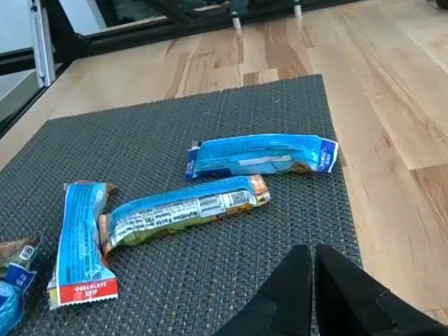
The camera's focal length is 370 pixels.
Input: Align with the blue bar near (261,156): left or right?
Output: Left
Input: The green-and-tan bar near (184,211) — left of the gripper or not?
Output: Yep
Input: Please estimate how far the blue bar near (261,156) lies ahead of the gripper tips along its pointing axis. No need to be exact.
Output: Around 20 cm
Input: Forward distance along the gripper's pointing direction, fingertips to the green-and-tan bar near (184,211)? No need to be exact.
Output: Around 15 cm
